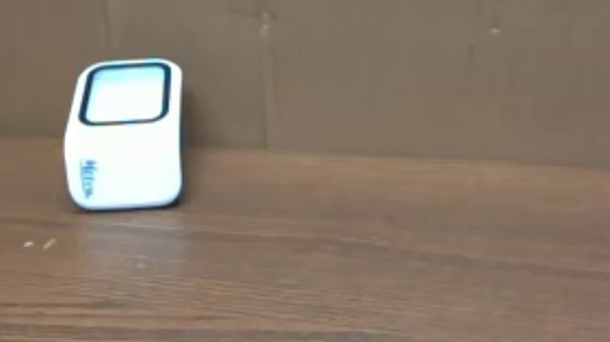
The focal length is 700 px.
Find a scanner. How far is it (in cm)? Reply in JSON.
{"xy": [128, 130], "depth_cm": 54.3}
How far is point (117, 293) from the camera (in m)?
0.452
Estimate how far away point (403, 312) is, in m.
0.421
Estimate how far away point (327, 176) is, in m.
0.598
